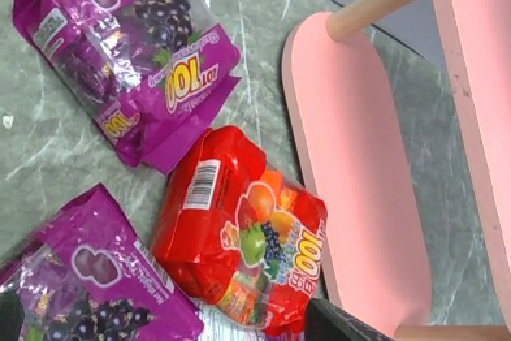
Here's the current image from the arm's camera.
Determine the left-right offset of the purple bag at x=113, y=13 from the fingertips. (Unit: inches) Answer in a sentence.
With respect to the gripper tips, the lateral displacement of the purple bag at x=113, y=13 is 1.8 in left.
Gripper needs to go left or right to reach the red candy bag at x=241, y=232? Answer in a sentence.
To bring the tool in line with the red candy bag at x=241, y=232, nudge it right.
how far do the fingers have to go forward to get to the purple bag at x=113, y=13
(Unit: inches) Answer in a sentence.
The forward distance from the fingertips along the gripper's pointing direction to the purple bag at x=113, y=13 is 10.9 in.
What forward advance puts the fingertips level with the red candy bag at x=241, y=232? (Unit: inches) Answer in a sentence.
Only counting the approach direction, the red candy bag at x=241, y=232 is forward of the fingertip plane by 7.7 in.
